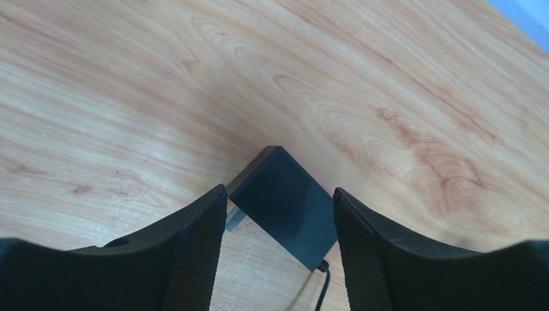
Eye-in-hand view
- front-most of the surface at (399, 216), the surface at (123, 138): The surface at (123, 138).
- measured distance the surface at (126, 119) to the surface at (288, 45): 115 millimeters.
- distance camera to the surface at (135, 248): 71 millimeters.
- the surface at (288, 45) z distance from camera: 194 millimeters.
